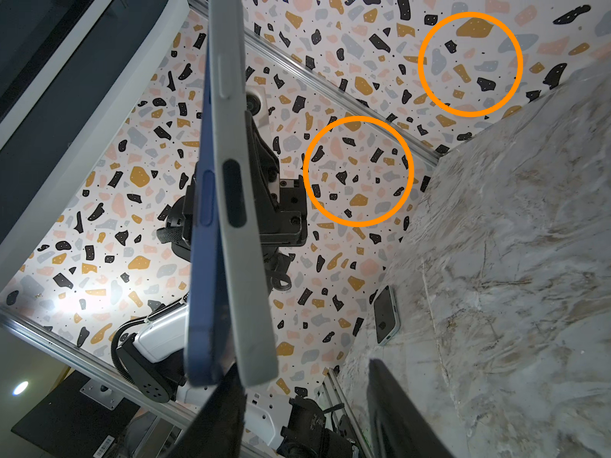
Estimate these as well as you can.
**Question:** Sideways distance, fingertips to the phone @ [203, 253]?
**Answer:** Left by 3.1 centimeters

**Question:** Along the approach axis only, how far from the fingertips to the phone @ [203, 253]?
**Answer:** 0.6 centimeters

